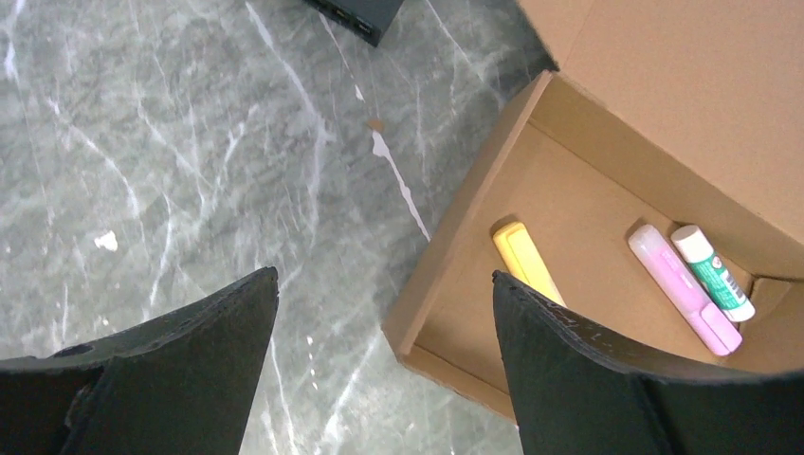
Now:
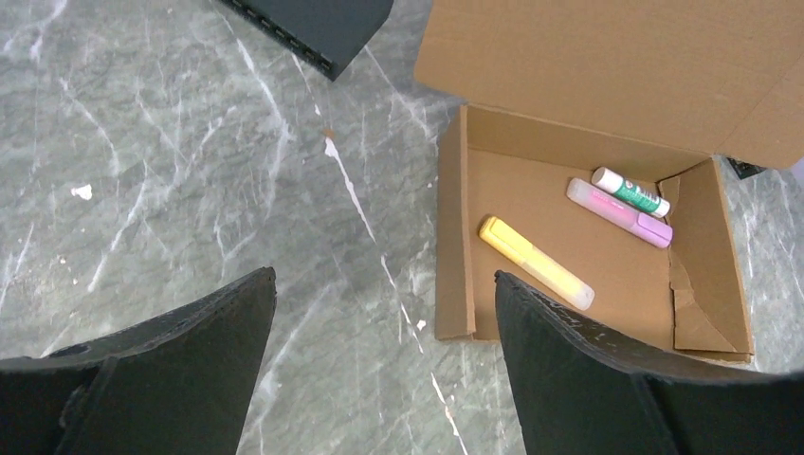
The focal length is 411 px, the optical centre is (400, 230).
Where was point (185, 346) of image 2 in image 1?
on the gripper
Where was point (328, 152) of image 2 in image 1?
[377, 150]
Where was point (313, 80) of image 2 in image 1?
[350, 49]
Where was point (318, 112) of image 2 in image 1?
[360, 96]
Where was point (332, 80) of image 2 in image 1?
[374, 45]
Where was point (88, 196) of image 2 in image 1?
[114, 246]
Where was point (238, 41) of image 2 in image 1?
[247, 5]
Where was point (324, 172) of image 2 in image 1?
[374, 179]
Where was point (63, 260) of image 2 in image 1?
[105, 320]
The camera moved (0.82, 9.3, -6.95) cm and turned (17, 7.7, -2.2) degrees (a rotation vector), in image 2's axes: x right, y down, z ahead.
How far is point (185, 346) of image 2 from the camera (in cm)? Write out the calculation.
Same point in image 1: it moves with the camera, so can't triangulate
Depth ≈ 8.7 cm
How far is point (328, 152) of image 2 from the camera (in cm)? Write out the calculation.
Same point in image 1: (377, 150)
Lens distortion: small
Without the rotation = (377, 150) rotated by (-17, -7.7, 2.2) degrees = (322, 271)
Disparity in y = 271 − 152 = 119 px
Pixels from centre = 271 − 230 = 41 px
Depth = (focal length × move down − pixels from centre × move ahead) / disparity = (411 × 9.3 − 41 × (-6.95)) / 119 = (3822.3 − (-284.95)) / 119 = 4107.25 / 119 = 34.5 cm
